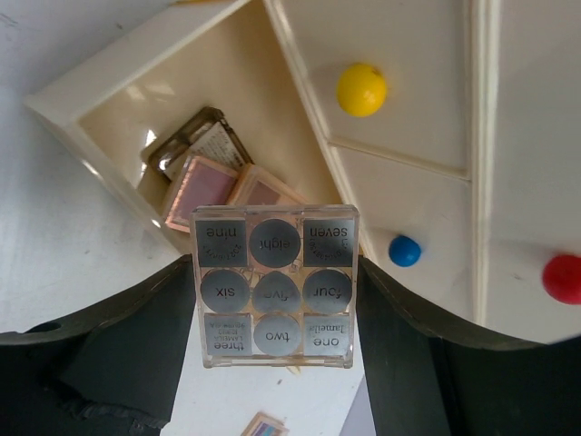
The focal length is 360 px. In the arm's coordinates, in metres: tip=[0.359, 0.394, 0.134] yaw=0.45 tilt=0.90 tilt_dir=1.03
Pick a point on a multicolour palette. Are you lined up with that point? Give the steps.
Multicolour palette: at (275, 267)
Where the gripper would land if lowered vertically: (275, 263)
Gap right in the picture ≈ -0.011 m
Gap up in the picture ≈ 0.007 m
Picture right, in the arm's axes = (cos(yaw), sin(yaw)) = (cos(0.45), sin(0.45)) = (0.900, 0.435)
Picture up, in the arm's axes = (-sin(yaw), cos(yaw)) = (-0.435, 0.900)
Move = gap right × picture right + gap up × picture up = -0.011 × (0.900, 0.435) + 0.007 × (-0.435, 0.900) = (-0.013, 0.002) m
Goal = tip + move = (0.359, 0.394) + (-0.013, 0.002) = (0.346, 0.396) m
Length of the move = √((-0.013)² + 0.002²) = 0.013 m
Lined up (within 0.02 m)? 0.013 < 0.02, so yes
